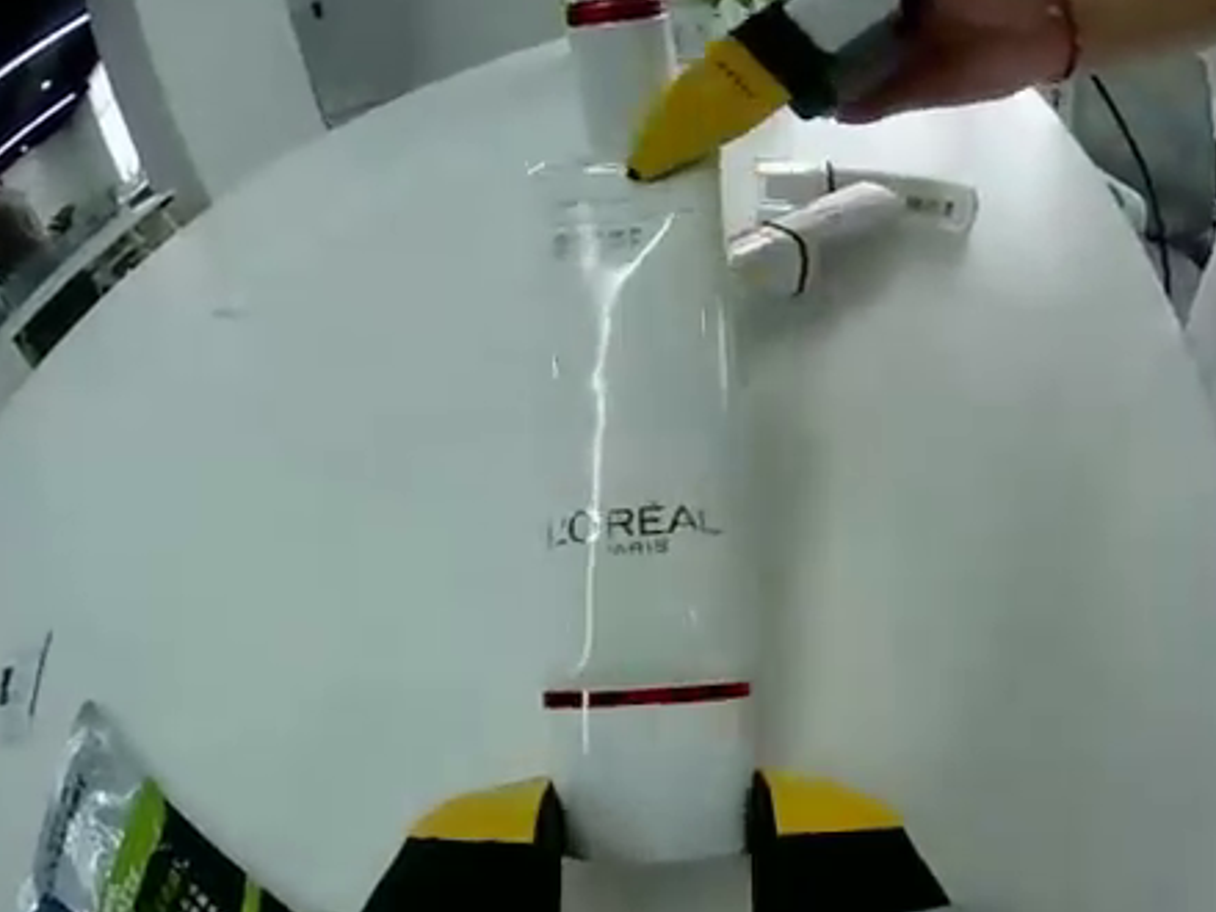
the white skincare tube at column 645, row 540 camera depth:
11 cm
required jaw opening for the white skincare tube at column 645, row 540:
4 cm
